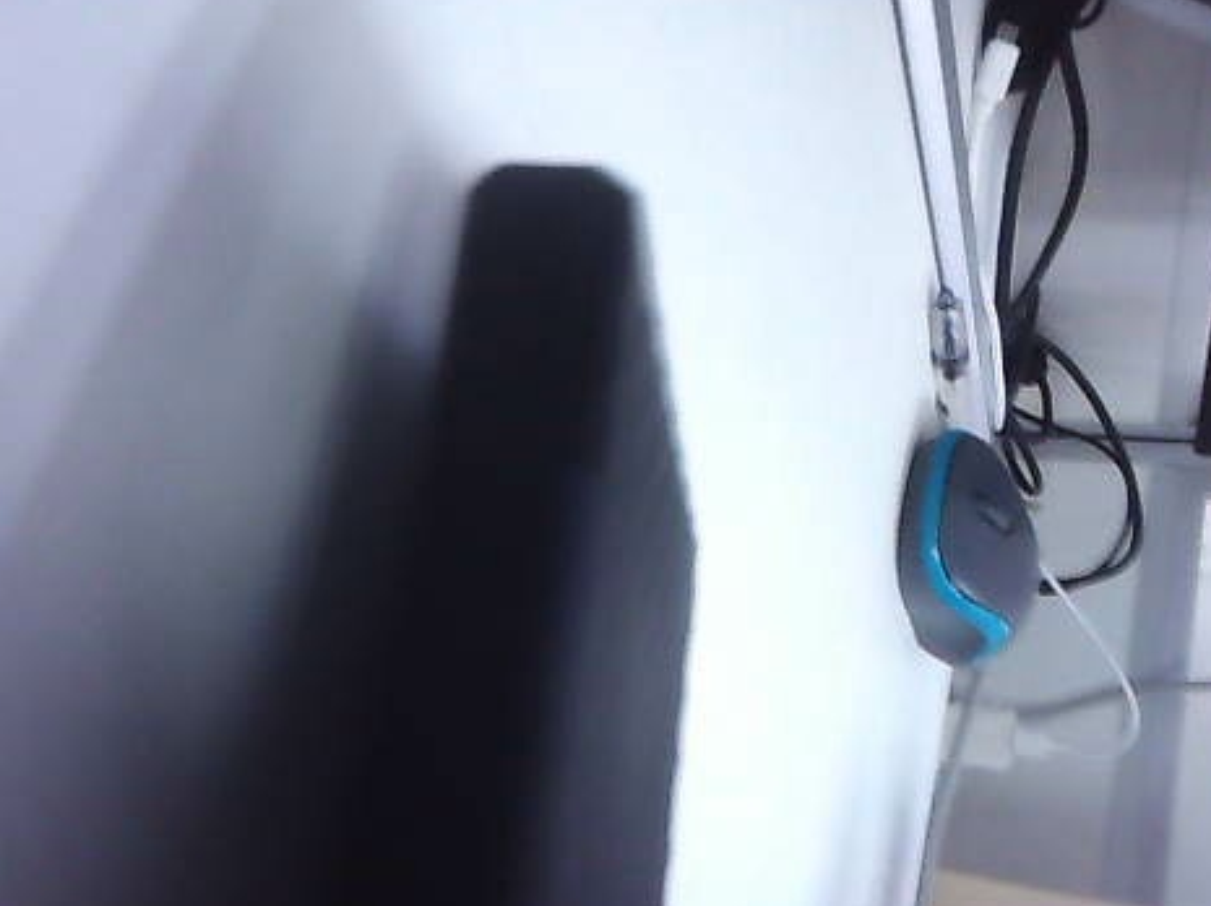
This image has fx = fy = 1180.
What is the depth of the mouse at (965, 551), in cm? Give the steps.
Physical size ~ 8.0 cm
Edge pixels: (946, 434), (983, 657)
Size in the image = sqrt((983 - 946)**2 + (657 - 434)**2) = 226 px
Depth = focal length * physical size / size in the image = 1180 * 8.0 / 226 = 41.8 cm
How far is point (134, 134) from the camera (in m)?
0.089
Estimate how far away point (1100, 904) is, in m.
0.695
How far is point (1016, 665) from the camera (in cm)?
78.6
